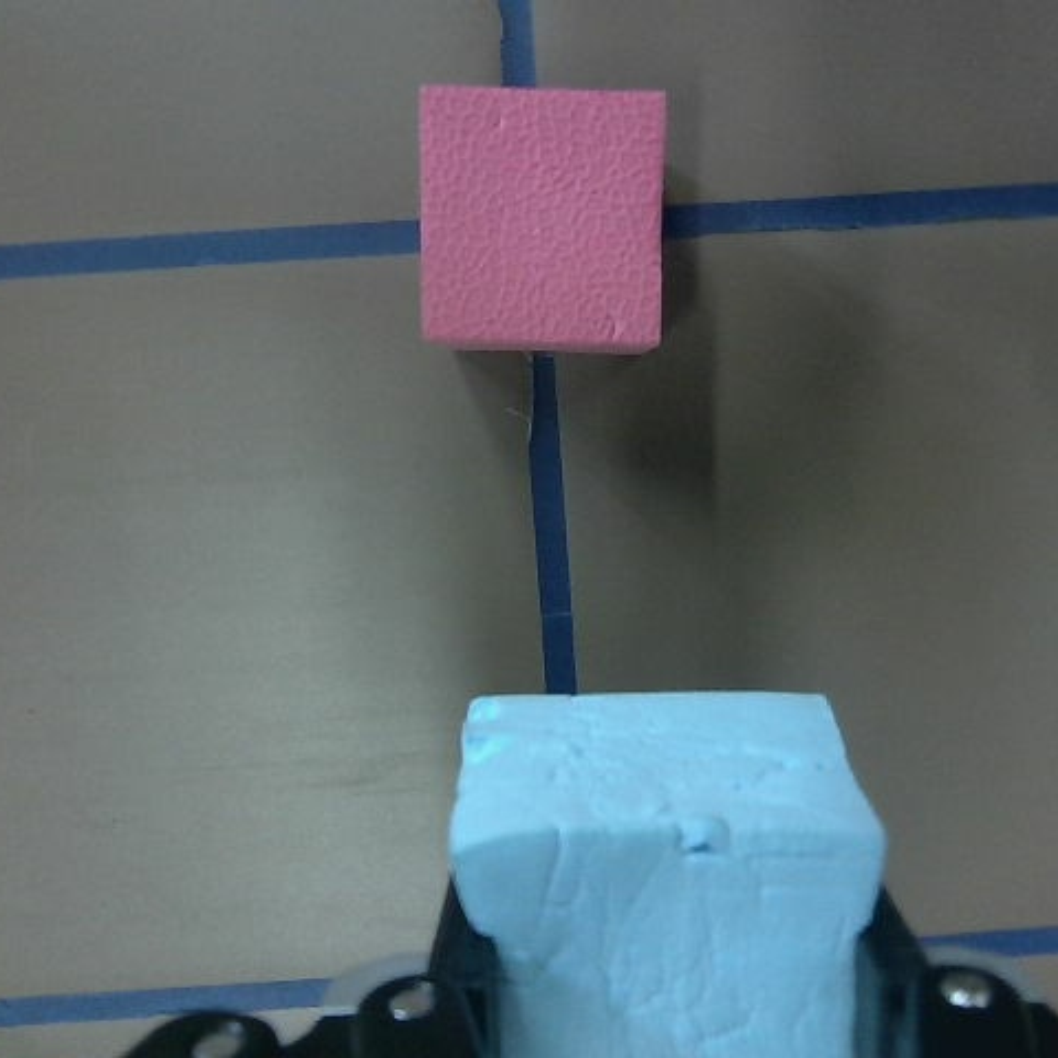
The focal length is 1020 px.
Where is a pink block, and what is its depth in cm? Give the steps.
Position in the image: (538, 177)
Endpoints: (537, 350), (544, 90)
Apparent size = √((544 - 537)² + (350 - 90)²) = 260 px
True size ≈ 6.1 cm
Distance from the camera = focal length · true size / apparent size = 1020 · 6.1 / 260 = 23.9 cm
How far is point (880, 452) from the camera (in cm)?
31.6
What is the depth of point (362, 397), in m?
0.311
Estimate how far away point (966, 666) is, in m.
0.326
